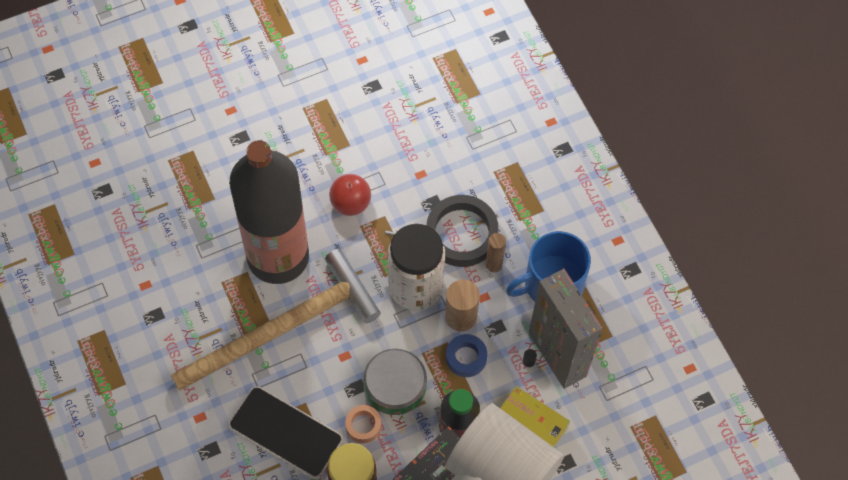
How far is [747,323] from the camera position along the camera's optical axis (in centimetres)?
302.8

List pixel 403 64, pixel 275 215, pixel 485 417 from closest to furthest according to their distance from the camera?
pixel 485 417 → pixel 275 215 → pixel 403 64

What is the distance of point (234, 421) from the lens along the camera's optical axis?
6.487 ft

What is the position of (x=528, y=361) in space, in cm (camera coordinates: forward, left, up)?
(200.3, -14.1, -16.4)

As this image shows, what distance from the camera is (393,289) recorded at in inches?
79.68

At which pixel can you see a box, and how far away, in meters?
(564, 328), 1.874 meters

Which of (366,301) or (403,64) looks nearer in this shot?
(366,301)

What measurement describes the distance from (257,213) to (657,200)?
1.46 m

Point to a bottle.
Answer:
[458,411]

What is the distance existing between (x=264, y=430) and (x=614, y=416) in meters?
0.47

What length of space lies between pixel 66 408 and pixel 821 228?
5.745 ft

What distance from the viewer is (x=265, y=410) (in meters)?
1.98

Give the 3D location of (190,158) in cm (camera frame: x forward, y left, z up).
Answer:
(215.1, 33.8, 11.8)

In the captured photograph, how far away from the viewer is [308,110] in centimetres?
218.6

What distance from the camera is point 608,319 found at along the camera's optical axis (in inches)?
80.88

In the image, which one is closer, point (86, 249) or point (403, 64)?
point (86, 249)

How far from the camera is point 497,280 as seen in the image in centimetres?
207.7

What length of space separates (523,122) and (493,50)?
13.0 centimetres

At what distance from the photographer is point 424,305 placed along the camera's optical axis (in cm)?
203.9
